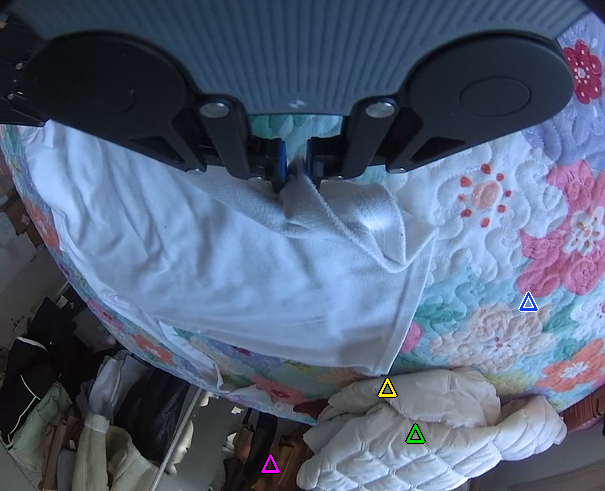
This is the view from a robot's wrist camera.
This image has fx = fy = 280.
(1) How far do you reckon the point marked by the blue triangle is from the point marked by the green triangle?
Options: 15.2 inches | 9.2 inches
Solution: 9.2 inches
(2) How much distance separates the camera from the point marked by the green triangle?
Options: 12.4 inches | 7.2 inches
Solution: 12.4 inches
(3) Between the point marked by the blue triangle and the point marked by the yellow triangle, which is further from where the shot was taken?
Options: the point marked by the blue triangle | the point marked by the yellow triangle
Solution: the point marked by the yellow triangle
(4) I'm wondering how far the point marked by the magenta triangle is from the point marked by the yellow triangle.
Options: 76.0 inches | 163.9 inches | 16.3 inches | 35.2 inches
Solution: 35.2 inches
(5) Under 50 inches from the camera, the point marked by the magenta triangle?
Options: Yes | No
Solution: Yes
